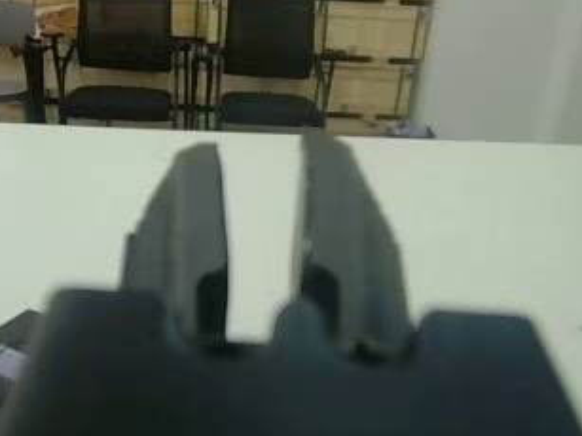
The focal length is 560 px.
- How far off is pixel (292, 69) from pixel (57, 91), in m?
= 1.07
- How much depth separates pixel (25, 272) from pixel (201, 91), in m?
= 2.32
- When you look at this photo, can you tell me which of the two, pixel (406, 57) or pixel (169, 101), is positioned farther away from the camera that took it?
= pixel (406, 57)
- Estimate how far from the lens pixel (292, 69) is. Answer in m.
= 2.65
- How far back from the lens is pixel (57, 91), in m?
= 2.28
